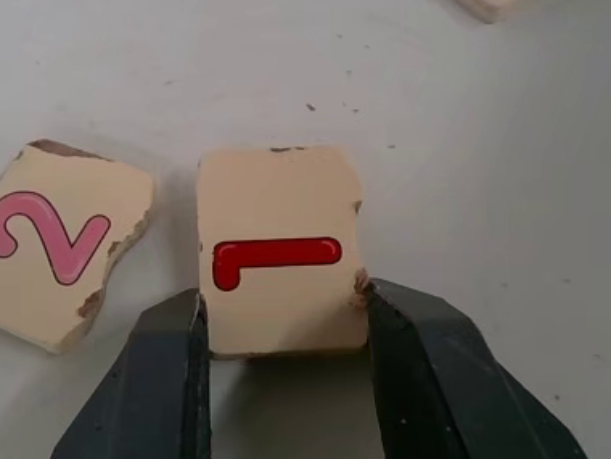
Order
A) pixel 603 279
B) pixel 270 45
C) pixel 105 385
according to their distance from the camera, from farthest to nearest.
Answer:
pixel 270 45
pixel 603 279
pixel 105 385

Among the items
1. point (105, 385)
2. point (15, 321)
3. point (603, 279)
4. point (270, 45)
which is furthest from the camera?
point (270, 45)

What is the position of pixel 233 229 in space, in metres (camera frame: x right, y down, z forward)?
(-0.012, 0.000, 0.101)

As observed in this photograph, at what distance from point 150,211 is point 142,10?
5.6 cm

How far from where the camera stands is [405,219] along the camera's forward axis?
0.394 ft

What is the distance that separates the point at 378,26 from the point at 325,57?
1.6cm

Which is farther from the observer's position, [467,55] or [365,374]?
[467,55]

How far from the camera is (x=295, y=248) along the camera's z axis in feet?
0.33

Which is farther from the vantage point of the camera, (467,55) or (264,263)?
(467,55)

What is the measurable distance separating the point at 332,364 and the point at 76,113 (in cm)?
7.0

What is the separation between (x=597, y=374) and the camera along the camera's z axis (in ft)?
0.35

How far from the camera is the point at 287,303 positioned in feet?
0.32

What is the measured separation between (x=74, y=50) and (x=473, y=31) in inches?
3.47

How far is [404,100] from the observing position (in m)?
0.14

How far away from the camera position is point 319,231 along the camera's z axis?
0.10 m

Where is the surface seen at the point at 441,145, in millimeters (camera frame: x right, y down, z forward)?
(26, -16, 129)

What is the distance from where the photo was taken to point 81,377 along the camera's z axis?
9.6cm

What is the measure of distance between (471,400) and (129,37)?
4.16 inches

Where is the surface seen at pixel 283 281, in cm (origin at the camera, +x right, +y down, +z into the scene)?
(-0.4, 0.8, 9.9)

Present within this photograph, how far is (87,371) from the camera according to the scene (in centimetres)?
9.7

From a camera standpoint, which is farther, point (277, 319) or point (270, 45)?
point (270, 45)

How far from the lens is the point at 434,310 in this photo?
0.284ft
